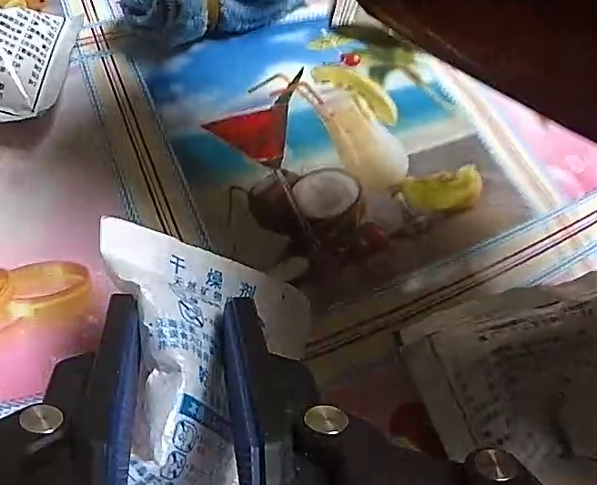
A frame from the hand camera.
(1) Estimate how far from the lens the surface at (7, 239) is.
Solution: Its depth is about 6.3 in.
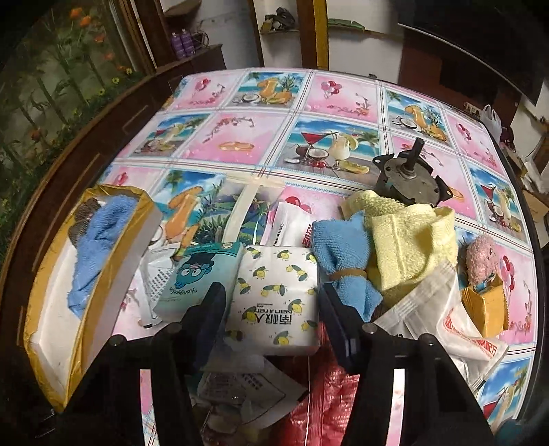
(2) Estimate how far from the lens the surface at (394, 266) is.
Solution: Its depth is about 4.5 in.
